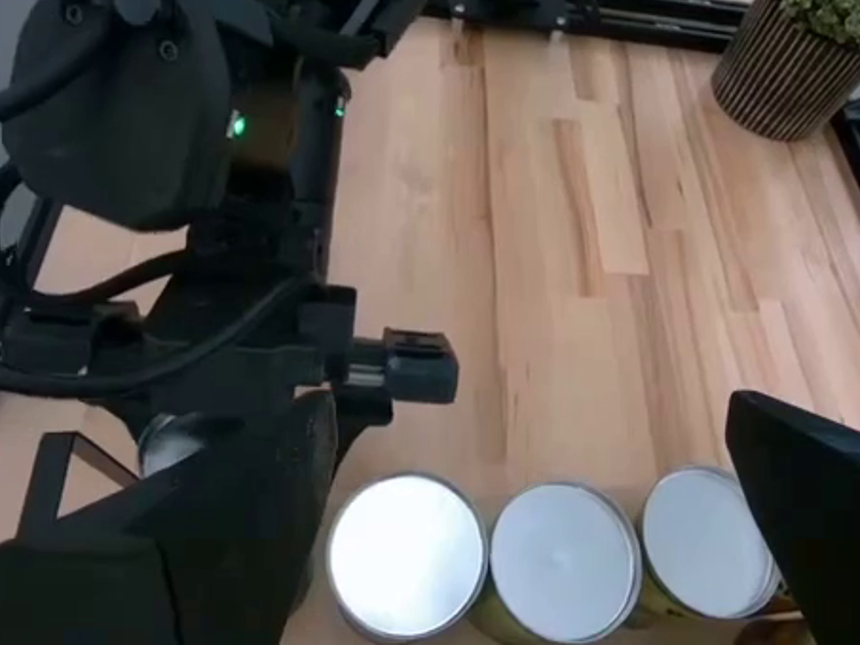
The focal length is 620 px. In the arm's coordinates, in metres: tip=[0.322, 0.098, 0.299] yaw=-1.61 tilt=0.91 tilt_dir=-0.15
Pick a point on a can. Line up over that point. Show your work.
Can: at (409, 537)
Where the gripper would land: (446, 561)
Gap right in the picture ≈ -0.016 m
Gap up in the picture ≈ 0.008 m
Picture right, in the arm's axes = (cos(yaw), sin(yaw)) = (cos(-1.61), sin(-1.61)) = (-0.039, -0.999)
Picture up, in the arm's axes = (-sin(yaw), cos(yaw)) = (0.999, -0.039)
Move = gap right × picture right + gap up × picture up = -0.016 × (-0.039, -0.999) + 0.008 × (0.999, -0.039) = (0.009, 0.016) m
Goal = tip + move = (0.322, 0.098) + (0.009, 0.016) = (0.331, 0.114) m
Distance to move = √(0.009² + 0.016²) = 0.018 m
Lined up already (within 0.02 m)? 0.018 < 0.02, so yes
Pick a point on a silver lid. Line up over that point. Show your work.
Silver lid: at (705, 547)
Where the gripper would land: (446, 561)
Gap right in the picture ≈ 0.120 m
Gap up in the picture ≈ 0.010 m
Picture right, in the arm's axes = (cos(yaw), sin(yaw)) = (cos(-1.61), sin(-1.61)) = (-0.039, -0.999)
Picture up, in the arm's axes = (-sin(yaw), cos(yaw)) = (0.999, -0.039)
Move = gap right × picture right + gap up × picture up = 0.120 × (-0.039, -0.999) + 0.010 × (0.999, -0.039) = (0.005, -0.120) m
Goal = tip + move = (0.322, 0.098) + (0.005, -0.120) = (0.327, -0.022) m
Distance to move = √(0.005² + (-0.120)²) = 0.120 m
Lined up already (within 0.02 m)? 0.120 ≥ 0.02, so no
